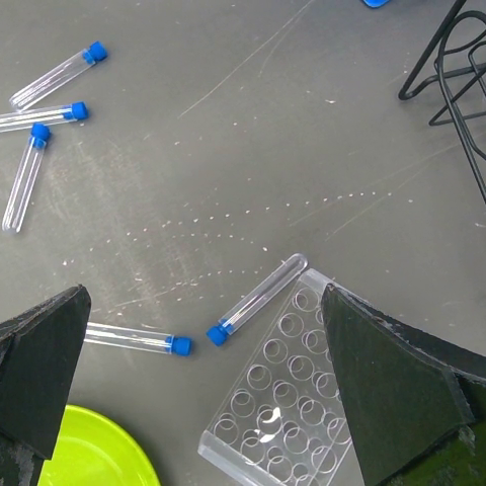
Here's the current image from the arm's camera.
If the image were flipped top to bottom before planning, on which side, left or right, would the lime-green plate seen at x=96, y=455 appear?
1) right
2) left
2) left
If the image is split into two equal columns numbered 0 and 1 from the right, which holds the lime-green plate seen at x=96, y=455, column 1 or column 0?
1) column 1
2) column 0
1) column 1
